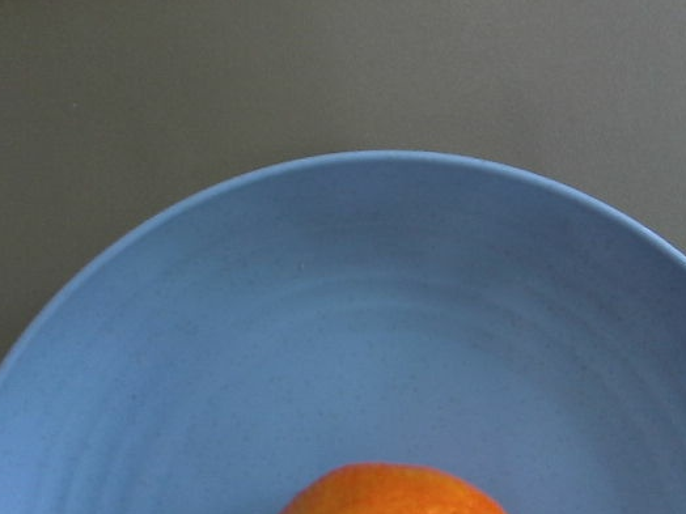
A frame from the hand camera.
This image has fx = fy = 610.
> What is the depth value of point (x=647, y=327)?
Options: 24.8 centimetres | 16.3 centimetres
16.3 centimetres
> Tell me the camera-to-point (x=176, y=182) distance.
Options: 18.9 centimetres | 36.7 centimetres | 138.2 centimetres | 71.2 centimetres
18.9 centimetres
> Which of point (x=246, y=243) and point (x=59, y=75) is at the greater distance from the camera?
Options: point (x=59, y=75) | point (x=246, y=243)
point (x=59, y=75)
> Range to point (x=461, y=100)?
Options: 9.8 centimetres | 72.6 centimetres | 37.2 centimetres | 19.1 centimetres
19.1 centimetres
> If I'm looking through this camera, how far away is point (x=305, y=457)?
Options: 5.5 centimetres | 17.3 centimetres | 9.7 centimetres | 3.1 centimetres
17.3 centimetres
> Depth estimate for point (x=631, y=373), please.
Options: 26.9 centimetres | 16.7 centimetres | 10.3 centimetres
16.7 centimetres
